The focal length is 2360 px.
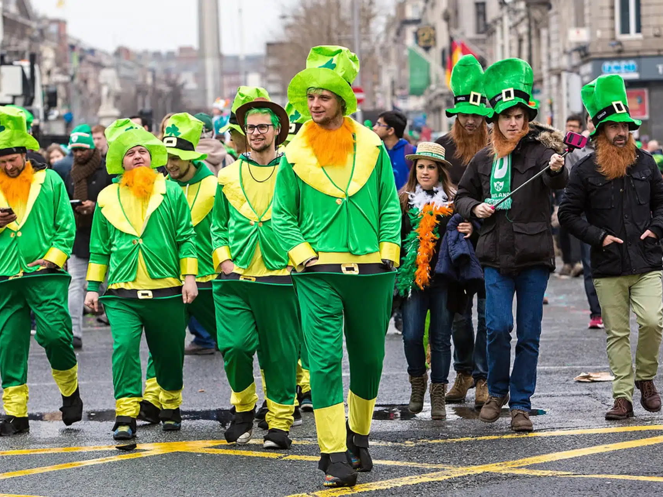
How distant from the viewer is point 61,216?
15738mm

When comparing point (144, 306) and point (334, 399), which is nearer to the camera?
point (334, 399)

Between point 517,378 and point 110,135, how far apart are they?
9.94 ft

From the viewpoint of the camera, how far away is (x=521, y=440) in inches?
527

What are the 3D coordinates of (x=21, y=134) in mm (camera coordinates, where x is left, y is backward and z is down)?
(2069, -15696, -758)

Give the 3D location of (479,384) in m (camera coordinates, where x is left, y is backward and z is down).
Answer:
(-1.01, -15.99, 0.92)

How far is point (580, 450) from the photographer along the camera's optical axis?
12736 mm

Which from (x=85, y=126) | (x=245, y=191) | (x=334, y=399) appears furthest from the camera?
(x=85, y=126)

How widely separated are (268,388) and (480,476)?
2.35 m

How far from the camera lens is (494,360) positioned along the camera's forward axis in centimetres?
1434

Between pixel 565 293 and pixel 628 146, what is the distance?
14998mm

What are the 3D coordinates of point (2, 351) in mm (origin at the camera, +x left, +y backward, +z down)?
(2135, -15281, 668)

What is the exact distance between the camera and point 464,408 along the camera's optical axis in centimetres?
1563

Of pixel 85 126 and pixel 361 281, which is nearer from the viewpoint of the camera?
pixel 361 281

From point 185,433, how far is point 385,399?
2107mm

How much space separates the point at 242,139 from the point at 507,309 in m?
2.71

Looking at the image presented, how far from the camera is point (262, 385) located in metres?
18.1

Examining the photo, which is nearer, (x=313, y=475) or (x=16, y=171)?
(x=313, y=475)

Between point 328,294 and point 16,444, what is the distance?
129 inches

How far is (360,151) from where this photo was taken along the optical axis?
12.2 m

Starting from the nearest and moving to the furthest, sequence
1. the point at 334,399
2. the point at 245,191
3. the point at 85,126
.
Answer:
1. the point at 334,399
2. the point at 245,191
3. the point at 85,126

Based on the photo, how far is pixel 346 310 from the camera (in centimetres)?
1205

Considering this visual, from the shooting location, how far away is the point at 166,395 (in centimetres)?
1493
